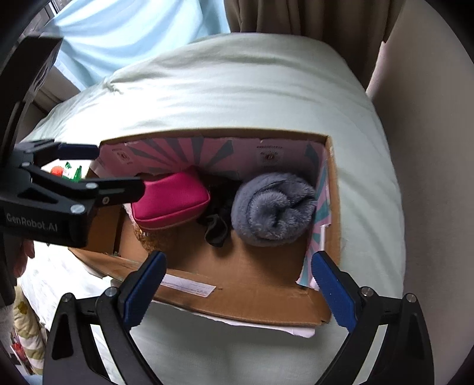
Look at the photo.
Q1. Should I advise someone starting from the rolled grey fleece to search to the right in the image for the magenta leather pouch?
a. yes b. no
A1. b. no

Q2. When passing the rolled grey fleece over to the magenta leather pouch, does the object travel leftward in the photo?
a. no b. yes
A2. b. yes

